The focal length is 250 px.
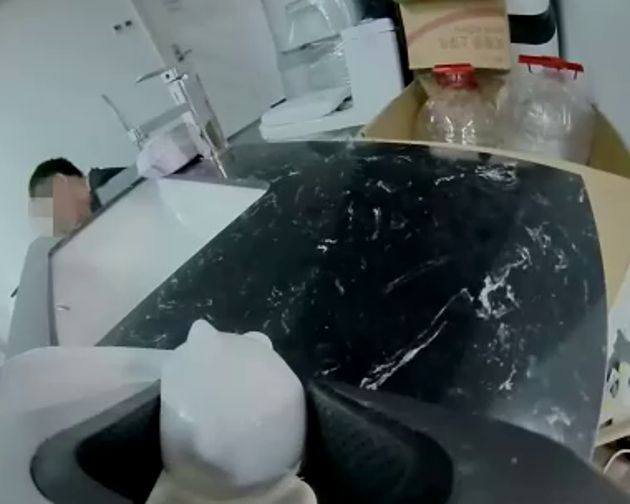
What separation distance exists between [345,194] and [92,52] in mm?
2527

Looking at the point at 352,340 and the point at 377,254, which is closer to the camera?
the point at 352,340

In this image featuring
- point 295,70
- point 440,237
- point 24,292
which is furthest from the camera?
point 295,70

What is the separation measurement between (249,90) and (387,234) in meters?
3.108

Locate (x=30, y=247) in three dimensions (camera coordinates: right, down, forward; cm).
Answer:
(-79.8, -1.9, 42.0)

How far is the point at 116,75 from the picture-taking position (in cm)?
140.3

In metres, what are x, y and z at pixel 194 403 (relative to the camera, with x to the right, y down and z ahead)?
(-0.034, 0.048, 0.064)

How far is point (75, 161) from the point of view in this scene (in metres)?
1.336

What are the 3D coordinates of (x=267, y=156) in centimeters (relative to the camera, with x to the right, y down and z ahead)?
(-6.4, -14.0, 34.9)

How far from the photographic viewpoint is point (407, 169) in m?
0.243

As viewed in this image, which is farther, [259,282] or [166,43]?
[166,43]

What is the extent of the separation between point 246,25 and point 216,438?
3.478m

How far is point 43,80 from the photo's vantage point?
0.948m

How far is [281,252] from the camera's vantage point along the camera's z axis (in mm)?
192

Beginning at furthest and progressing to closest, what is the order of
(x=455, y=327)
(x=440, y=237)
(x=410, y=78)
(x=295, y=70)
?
(x=295, y=70) > (x=410, y=78) > (x=440, y=237) > (x=455, y=327)

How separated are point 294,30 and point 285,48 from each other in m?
0.113

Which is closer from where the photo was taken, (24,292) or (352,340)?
(352,340)

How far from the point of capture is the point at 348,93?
994 millimetres

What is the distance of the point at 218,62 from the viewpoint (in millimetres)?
2134

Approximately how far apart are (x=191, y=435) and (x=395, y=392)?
8.9 cm

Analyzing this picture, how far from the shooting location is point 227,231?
0.230m

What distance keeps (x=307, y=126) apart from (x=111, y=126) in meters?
1.795

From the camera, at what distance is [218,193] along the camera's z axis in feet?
1.182
